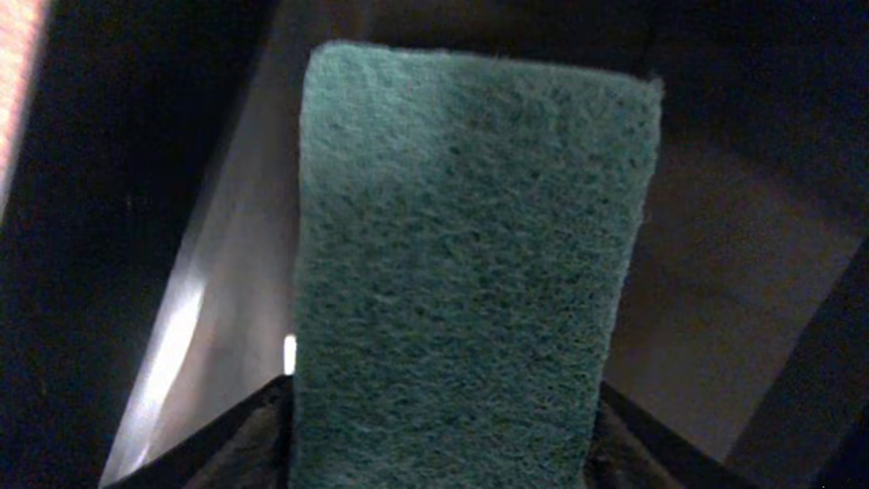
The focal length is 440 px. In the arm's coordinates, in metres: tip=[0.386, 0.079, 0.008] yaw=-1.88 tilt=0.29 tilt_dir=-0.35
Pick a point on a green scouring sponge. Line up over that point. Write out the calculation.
Green scouring sponge: at (478, 156)
Spot straight below the gripper: (433, 401)
Gap right in the picture: about 0.008 m
Gap up in the picture: about 0.052 m
Picture right, in the arm's axes = (cos(yaw), sin(yaw)) = (cos(-1.88), sin(-1.88)) = (-0.304, -0.953)
Picture up, in the arm's axes = (-sin(yaw), cos(yaw)) = (0.953, -0.304)
Move = gap right * picture right + gap up * picture up = 0.008 * (-0.304, -0.953) + 0.052 * (0.953, -0.304) = (0.047, -0.023) m
New position = tip + move = (0.386, 0.079) + (0.047, -0.023) = (0.433, 0.056) m
Distance to move = sqrt(0.047^2 + (-0.023)^2) = 0.052 m
Lined up before the move (within 0.02 m)? 0.052 >= 0.02, so no
